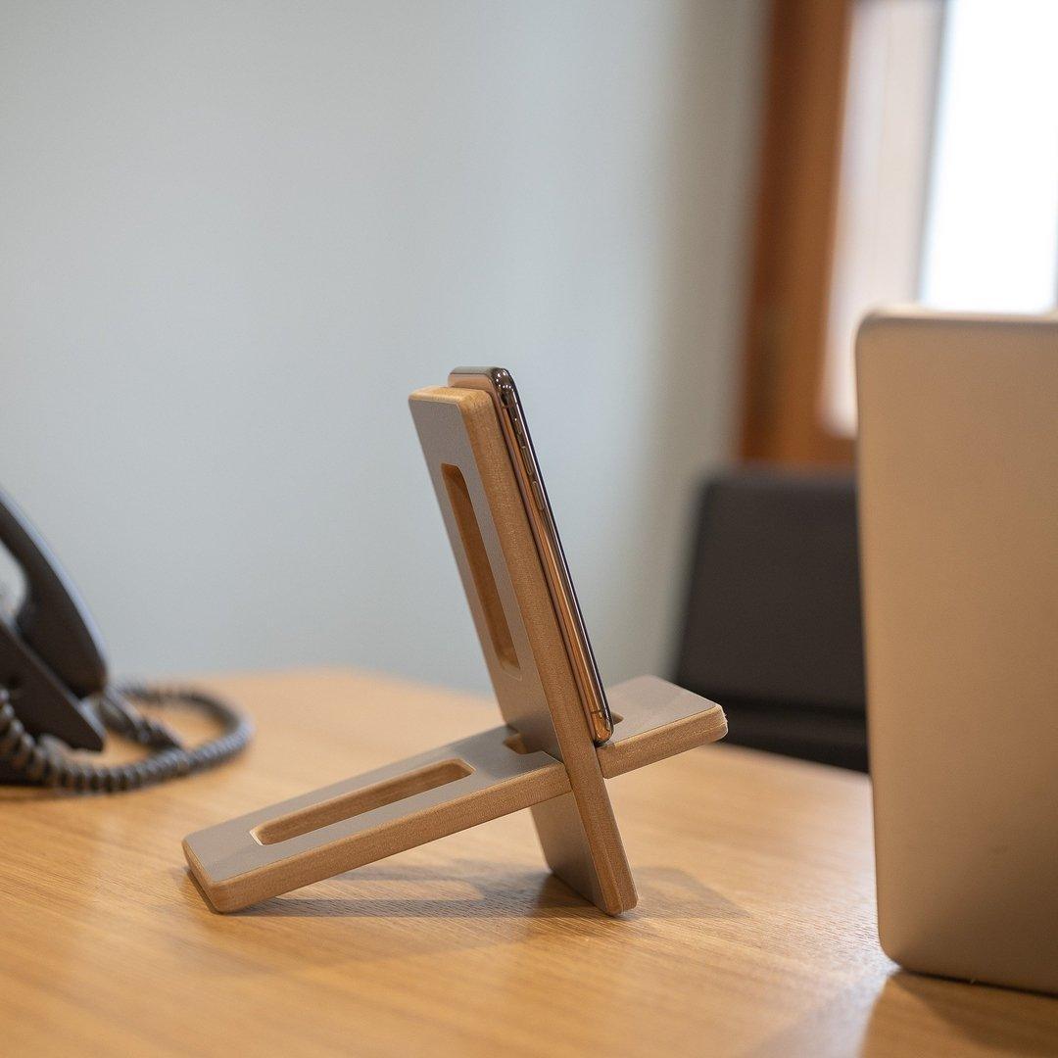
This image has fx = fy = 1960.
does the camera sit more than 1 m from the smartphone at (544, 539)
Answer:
No.
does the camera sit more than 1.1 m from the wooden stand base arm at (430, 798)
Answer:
No.
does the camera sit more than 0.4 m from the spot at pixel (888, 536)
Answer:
Yes.
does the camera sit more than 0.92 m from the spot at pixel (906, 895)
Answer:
No.
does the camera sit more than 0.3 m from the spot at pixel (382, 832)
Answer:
Yes.
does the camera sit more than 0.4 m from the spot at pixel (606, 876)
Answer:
Yes.
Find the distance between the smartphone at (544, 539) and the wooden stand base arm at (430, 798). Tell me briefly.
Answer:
0.110 m
